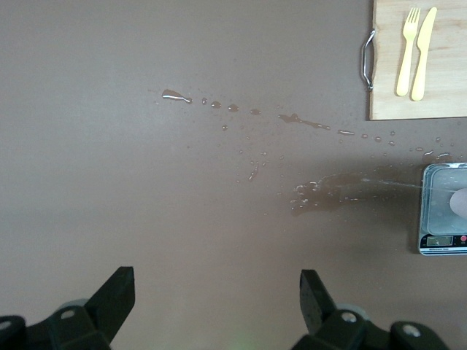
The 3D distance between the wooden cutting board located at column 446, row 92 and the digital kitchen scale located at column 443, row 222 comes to 26.5 centimeters.
